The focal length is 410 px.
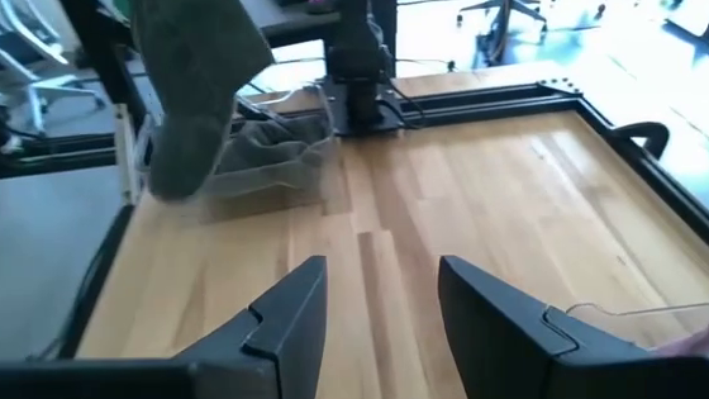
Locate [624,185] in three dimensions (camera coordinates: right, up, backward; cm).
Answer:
(37.5, 1.9, -56.9)

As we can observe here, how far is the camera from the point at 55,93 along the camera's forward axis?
2598 millimetres

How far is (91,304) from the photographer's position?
47.5 cm

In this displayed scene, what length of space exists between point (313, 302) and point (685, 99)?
2.968 m

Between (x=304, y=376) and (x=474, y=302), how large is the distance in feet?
0.118

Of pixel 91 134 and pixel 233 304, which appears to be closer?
pixel 233 304

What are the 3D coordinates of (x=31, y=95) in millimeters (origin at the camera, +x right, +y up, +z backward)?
(-1969, 632, -2457)

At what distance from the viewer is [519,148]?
0.644m

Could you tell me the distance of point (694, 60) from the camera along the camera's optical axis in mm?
2652

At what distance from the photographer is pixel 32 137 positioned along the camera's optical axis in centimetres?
70.3

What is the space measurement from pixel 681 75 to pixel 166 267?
3.122 metres

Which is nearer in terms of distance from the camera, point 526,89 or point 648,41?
point 526,89

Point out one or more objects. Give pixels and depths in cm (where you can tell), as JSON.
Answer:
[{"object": "clear bin", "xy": [270, 162]}, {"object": "hat", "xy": [191, 80], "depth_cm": 35.9}]

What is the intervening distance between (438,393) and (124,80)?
579 millimetres

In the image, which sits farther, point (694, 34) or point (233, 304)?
point (694, 34)

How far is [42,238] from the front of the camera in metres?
1.757

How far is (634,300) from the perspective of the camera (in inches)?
17.18

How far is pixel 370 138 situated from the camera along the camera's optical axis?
0.692 m
